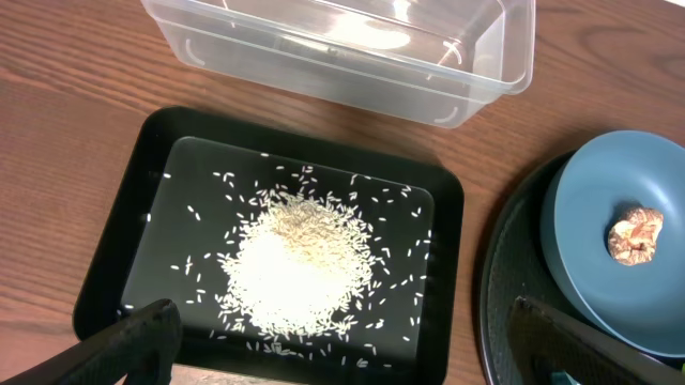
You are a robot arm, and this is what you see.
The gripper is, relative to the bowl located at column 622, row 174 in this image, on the left.
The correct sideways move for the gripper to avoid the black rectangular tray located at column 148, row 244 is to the right.
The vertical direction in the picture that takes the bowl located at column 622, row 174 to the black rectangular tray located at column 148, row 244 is down.
